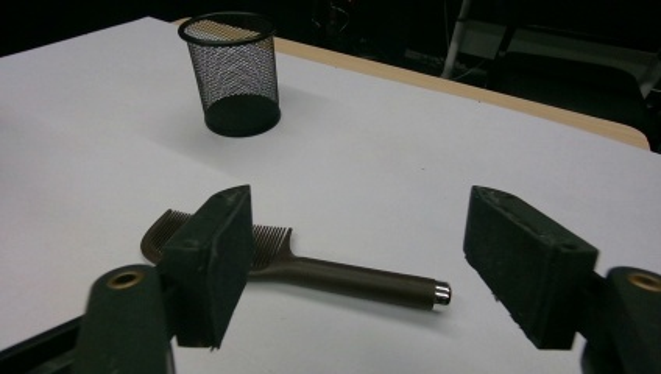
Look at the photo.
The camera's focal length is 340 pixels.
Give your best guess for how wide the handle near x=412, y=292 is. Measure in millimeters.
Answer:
approx. 18 mm
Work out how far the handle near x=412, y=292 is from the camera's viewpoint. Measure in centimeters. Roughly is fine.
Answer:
approx. 20 cm
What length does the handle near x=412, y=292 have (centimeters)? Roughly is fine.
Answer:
approx. 11 cm
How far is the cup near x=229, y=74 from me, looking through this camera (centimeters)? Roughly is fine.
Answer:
approx. 30 cm
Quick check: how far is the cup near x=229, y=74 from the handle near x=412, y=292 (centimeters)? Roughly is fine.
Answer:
approx. 24 cm
